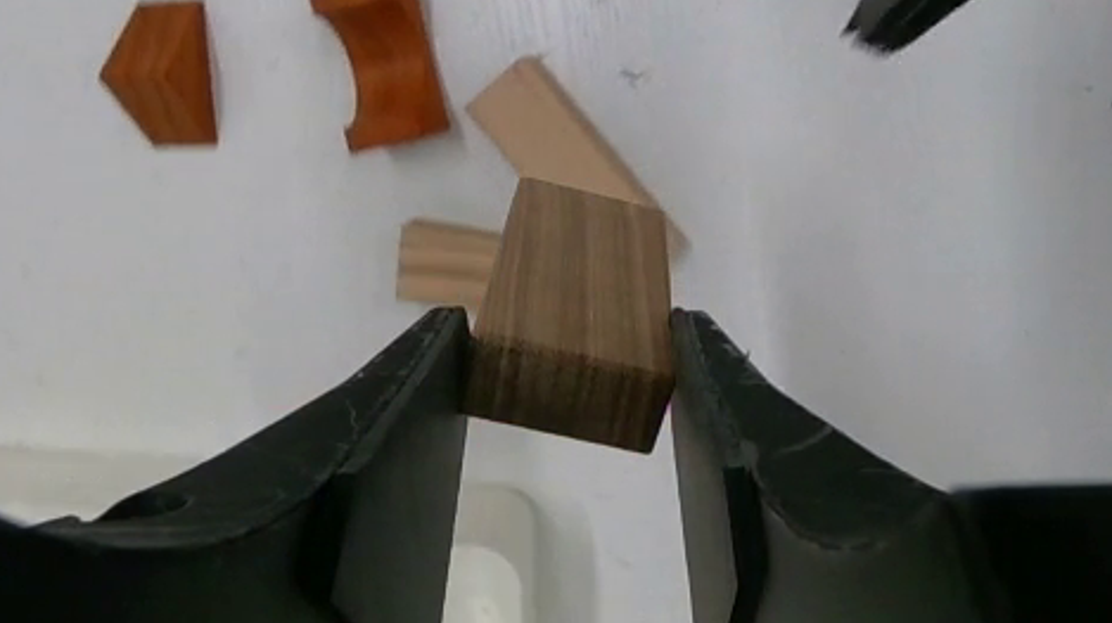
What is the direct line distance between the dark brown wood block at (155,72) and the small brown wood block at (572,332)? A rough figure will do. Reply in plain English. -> The Euclidean distance from the dark brown wood block at (155,72) to the small brown wood block at (572,332) measures 27cm.
